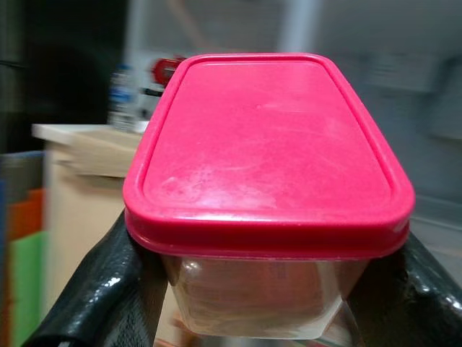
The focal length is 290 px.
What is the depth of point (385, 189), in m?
0.060
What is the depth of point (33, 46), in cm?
86.1
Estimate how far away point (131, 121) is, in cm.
93.7
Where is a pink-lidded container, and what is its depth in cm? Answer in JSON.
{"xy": [267, 187], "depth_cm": 6.2}
